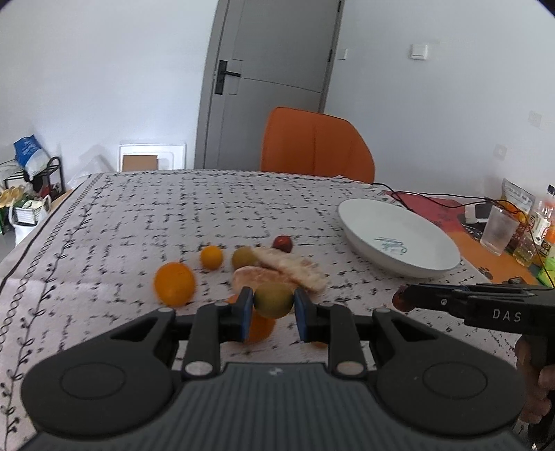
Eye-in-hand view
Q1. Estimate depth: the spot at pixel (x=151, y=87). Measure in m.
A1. around 1.319 meters

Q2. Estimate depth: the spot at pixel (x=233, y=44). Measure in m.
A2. around 1.327 meters

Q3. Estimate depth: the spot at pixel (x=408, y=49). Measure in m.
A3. around 0.933 meters

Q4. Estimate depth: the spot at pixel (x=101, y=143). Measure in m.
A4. around 1.369 meters

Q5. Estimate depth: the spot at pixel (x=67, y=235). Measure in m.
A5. around 0.252 meters

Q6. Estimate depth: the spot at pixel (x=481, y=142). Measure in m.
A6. around 0.698 meters

